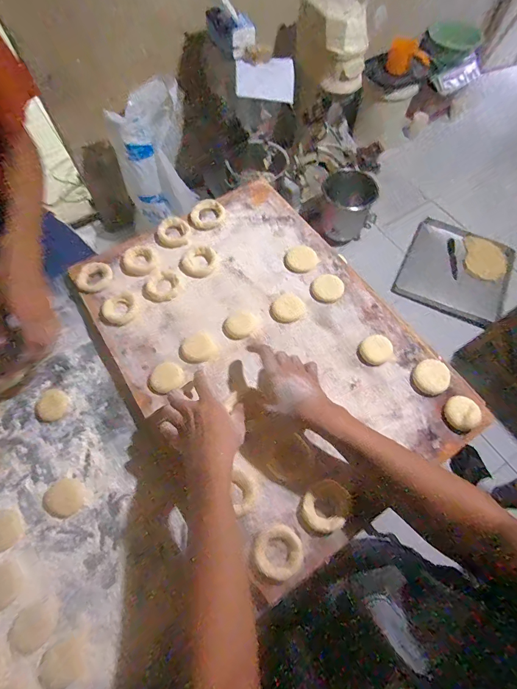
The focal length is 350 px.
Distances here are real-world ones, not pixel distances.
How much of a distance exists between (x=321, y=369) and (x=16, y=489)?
478 millimetres

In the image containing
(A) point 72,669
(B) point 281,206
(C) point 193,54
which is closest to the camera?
(A) point 72,669

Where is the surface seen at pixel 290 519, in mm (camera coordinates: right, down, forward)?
(42, 231, 455)

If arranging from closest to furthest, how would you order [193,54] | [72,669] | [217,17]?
[72,669]
[217,17]
[193,54]

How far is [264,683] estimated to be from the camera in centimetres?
33.5

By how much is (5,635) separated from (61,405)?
28.6cm

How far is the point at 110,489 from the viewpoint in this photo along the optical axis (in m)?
0.493

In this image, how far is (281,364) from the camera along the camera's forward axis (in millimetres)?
491

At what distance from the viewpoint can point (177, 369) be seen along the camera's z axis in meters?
0.547

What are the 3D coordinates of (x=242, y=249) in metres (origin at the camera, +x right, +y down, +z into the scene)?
(-0.029, -0.178, 0.647)

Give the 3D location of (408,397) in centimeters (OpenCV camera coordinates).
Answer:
(22.7, 8.1, 52.3)

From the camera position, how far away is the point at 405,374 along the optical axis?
535 millimetres

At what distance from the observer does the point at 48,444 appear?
0.520 m

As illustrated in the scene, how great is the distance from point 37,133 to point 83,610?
208.0 cm

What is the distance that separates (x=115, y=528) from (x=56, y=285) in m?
0.419

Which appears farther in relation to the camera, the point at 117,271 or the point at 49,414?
the point at 117,271

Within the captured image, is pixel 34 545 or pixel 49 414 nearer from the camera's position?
pixel 34 545

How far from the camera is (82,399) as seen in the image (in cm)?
55.0

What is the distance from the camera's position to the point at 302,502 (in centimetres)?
46.2

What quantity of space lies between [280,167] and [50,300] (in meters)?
1.333

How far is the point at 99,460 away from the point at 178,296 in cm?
28.7

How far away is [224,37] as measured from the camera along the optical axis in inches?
50.19

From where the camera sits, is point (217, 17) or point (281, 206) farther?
point (217, 17)
